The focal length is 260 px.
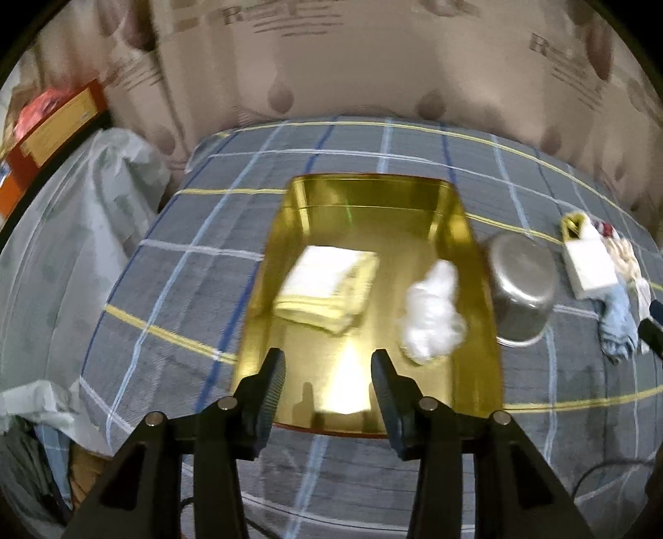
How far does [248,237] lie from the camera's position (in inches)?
10.91

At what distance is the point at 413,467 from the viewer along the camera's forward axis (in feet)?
0.475

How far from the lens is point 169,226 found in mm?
309

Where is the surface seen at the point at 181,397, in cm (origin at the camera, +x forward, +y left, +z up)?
(18.5, 13.0, -10.0)

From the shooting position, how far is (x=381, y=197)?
0.268 m

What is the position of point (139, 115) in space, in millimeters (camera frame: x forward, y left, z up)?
(331, 394, 359)

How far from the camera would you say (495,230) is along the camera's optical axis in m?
0.256

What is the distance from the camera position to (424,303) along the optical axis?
6.81 inches

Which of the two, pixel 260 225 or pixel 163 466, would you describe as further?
pixel 260 225

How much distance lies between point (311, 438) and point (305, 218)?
22.2 cm

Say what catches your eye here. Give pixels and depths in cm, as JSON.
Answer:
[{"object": "folded towel", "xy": [327, 286], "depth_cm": 19.3}, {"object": "steel pot", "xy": [522, 286], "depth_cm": 17.1}, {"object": "glossy gold box", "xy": [485, 331], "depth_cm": 15.7}]

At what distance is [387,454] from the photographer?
153mm

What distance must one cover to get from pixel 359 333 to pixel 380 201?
15.4cm

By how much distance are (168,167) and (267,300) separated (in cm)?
51.8

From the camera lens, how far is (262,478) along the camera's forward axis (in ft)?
0.488

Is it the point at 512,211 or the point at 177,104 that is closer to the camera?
the point at 512,211

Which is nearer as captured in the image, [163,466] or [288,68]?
[163,466]

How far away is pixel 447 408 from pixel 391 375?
2.9cm
